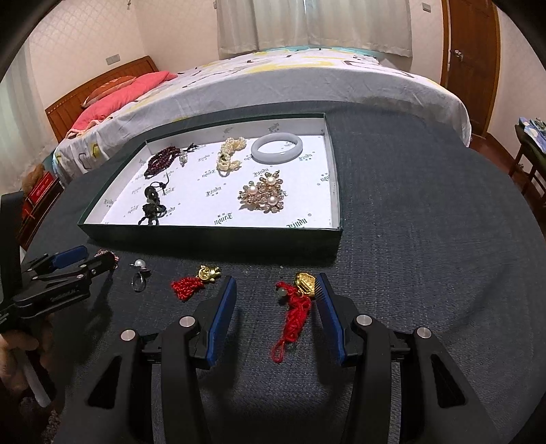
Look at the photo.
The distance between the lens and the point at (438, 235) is 0.153 meters.
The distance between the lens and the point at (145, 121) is 0.537 meters.
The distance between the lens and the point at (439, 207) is 0.174 meters.
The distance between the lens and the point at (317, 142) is 0.266 meters.
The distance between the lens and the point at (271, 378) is 0.107 meters.
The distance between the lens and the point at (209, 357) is 0.061 meters.
